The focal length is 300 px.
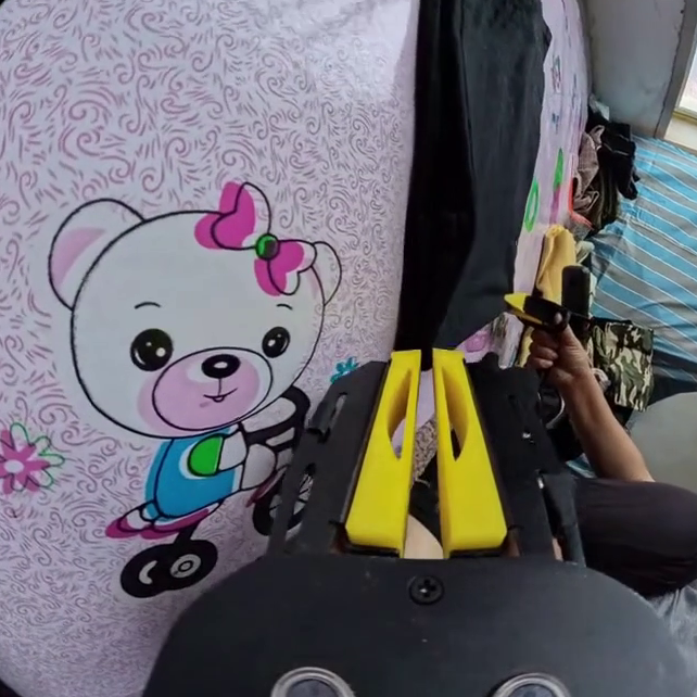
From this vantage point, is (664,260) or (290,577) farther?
(664,260)

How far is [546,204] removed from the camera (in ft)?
1.480

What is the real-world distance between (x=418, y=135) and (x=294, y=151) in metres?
0.082

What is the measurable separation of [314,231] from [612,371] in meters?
1.277

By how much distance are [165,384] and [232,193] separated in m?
0.060

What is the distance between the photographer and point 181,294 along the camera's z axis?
0.083 metres

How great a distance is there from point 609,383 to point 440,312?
1149 mm

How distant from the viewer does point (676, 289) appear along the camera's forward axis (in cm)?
77.6

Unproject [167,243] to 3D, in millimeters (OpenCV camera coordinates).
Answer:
(-50, -28, 75)

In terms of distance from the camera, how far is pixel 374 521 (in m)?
0.064

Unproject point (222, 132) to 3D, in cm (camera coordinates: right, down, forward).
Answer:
(-3.9, -6.1, 7.3)

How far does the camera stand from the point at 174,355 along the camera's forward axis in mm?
87

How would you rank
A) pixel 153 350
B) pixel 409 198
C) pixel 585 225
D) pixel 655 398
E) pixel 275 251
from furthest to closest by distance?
pixel 655 398, pixel 585 225, pixel 409 198, pixel 275 251, pixel 153 350

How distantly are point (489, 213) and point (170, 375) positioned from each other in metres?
0.230

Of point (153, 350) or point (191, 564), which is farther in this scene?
point (191, 564)

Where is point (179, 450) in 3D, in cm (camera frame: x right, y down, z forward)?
(-6.0, 3.4, 9.6)

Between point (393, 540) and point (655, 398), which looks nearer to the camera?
point (393, 540)

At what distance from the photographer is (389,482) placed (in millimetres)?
72

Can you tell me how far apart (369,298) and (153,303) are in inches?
3.91

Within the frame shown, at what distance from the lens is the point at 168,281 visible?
0.259ft

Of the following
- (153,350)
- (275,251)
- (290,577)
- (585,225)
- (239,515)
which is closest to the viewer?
(290,577)

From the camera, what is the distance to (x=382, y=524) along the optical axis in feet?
0.206

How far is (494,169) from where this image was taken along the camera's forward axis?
19.1cm
